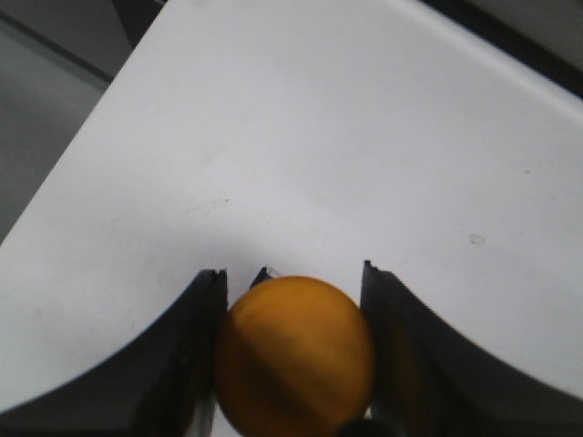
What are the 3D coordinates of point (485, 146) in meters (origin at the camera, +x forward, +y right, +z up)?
(0.276, 0.118, 0.032)

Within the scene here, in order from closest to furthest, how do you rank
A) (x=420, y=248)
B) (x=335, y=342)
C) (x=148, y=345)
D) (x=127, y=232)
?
(x=148, y=345) → (x=335, y=342) → (x=127, y=232) → (x=420, y=248)

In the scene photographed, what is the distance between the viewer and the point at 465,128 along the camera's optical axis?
27.6cm

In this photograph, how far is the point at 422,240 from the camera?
0.262 meters

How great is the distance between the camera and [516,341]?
26.1 centimetres

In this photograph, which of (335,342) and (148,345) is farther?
(335,342)

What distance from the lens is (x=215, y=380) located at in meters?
0.107

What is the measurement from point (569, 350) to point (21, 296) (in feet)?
1.003

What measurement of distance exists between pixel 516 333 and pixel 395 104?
5.99 inches

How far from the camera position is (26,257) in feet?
0.763

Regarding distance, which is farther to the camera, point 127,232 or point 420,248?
point 420,248

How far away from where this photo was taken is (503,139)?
0.278 meters

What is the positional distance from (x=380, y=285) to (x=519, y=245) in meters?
0.194

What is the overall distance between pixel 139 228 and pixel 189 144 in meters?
0.054

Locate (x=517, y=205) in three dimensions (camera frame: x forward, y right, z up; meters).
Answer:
(0.273, 0.137, -0.004)

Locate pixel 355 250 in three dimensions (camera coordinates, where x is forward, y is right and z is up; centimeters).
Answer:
(25.6, 3.6, -3.0)

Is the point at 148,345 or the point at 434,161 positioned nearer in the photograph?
the point at 148,345

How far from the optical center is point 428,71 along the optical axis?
279 millimetres

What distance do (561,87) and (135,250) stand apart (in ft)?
0.917

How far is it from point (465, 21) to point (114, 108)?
22.0cm

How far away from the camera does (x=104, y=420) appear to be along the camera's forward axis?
5.9 centimetres

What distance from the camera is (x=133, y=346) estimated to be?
8.2 centimetres

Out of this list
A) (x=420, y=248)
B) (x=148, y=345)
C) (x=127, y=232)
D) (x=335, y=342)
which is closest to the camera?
(x=148, y=345)
